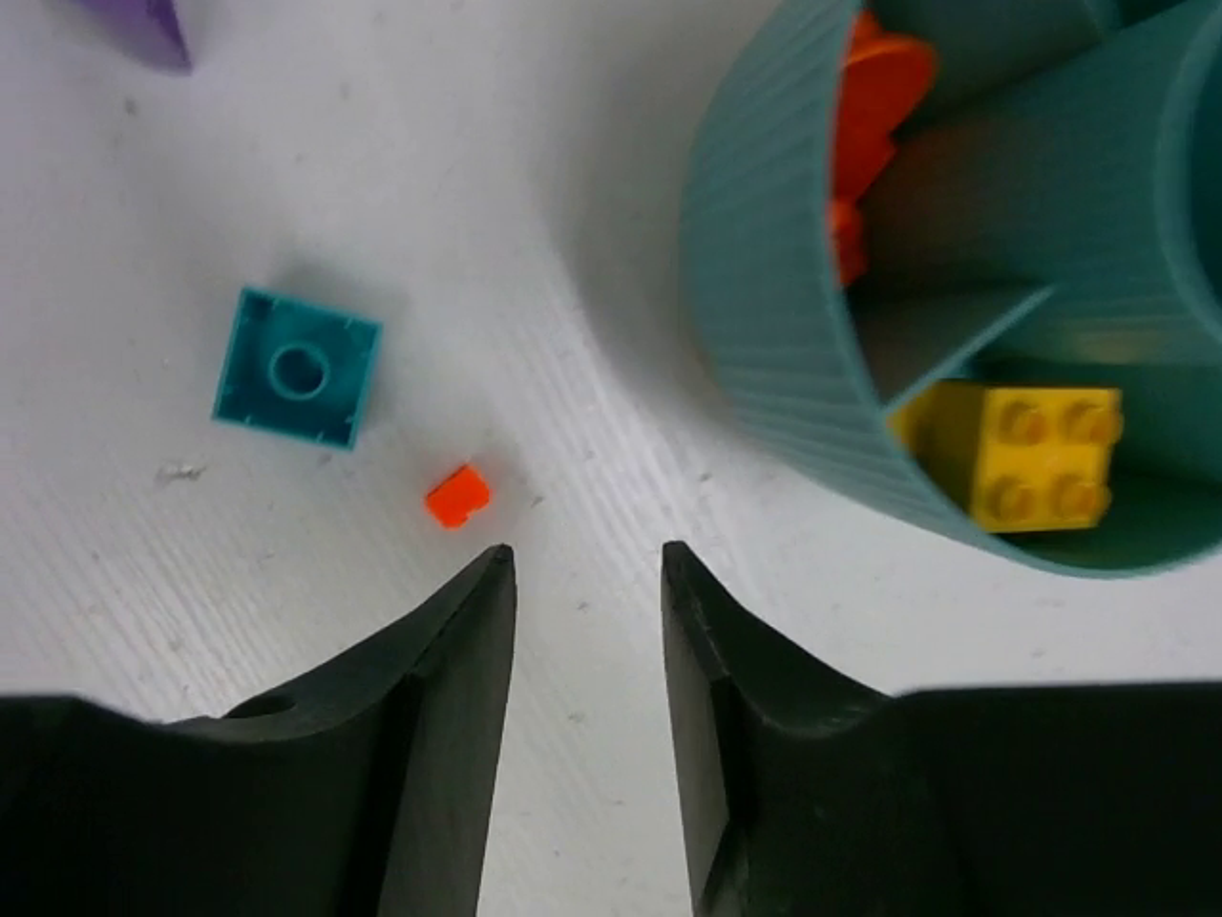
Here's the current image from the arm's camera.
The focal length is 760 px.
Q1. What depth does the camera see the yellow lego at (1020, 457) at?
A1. I'd estimate 0.158 metres.

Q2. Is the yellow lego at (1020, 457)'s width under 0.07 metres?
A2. Yes

